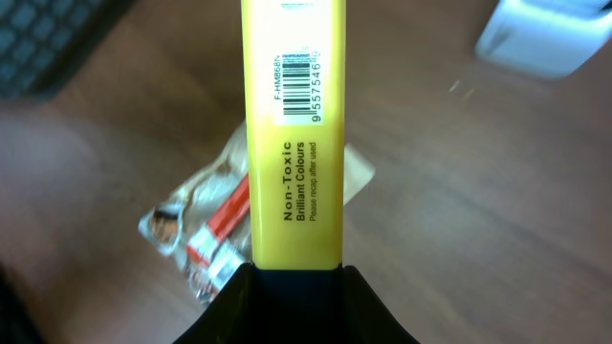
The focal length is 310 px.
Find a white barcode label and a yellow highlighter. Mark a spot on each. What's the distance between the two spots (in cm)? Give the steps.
White barcode label: at (298, 66), depth ≈ 7.4 cm
Yellow highlighter: at (294, 30), depth ≈ 7.3 cm
Gap across the image ≈ 0.8 cm
Depth gap = 7.4 − 7.3 = 0.1 cm
Straight-line distance = √(gap across the image² + depth gap²) = √(0.8² + 0.1²) = 0.8 cm
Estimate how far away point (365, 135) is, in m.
0.341
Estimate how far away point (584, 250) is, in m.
0.277
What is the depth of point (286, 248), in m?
0.080
